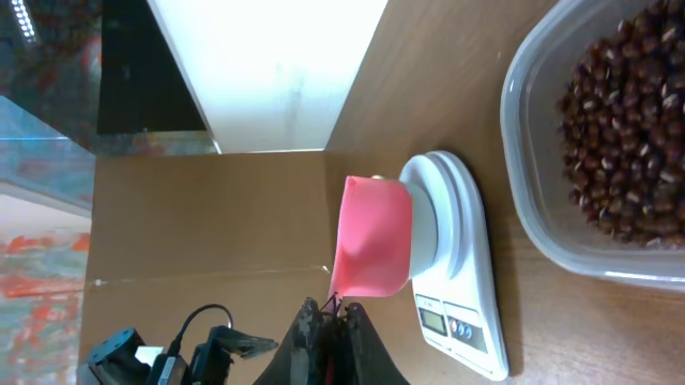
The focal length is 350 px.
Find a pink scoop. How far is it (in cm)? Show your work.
Location: (375, 224)
Edge pixels: (367, 296), (382, 180)
Size in the image = √((382 - 367)² + (296 - 180)²) = 117 px
Physical size ≈ 3.7 cm
Depth = focal length × physical size / size in the image = 350 × 3.7 / 117 = 11.1 cm
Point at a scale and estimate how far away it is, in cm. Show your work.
Location: (453, 285)
Edge pixels: (433, 152), (466, 365)
Size in the image = √((466 - 433)² + (365 - 152)²) = 216 px
Physical size ≈ 21.6 cm
Depth = focal length × physical size / size in the image = 350 × 21.6 / 216 = 35.0 cm
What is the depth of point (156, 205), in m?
1.124
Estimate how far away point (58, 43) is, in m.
2.030
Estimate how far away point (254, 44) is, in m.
0.654
